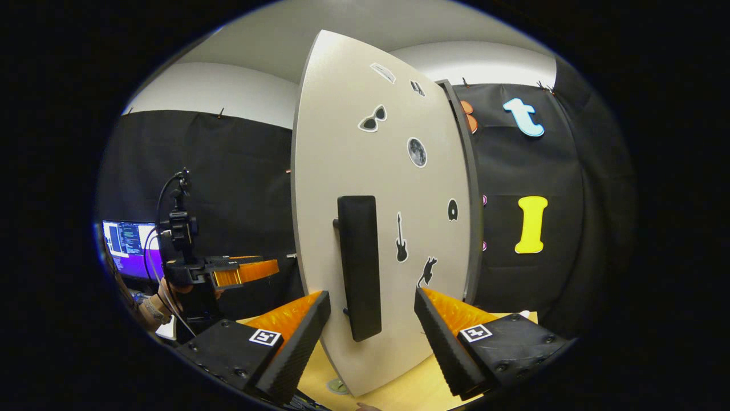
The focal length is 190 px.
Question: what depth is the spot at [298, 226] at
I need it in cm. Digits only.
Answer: 12.4

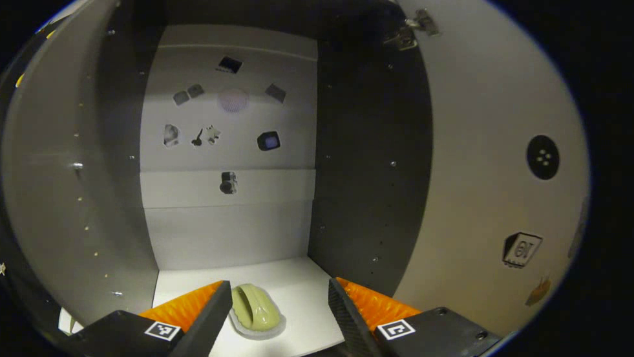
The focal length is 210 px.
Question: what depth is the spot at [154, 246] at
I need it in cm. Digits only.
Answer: 29.3

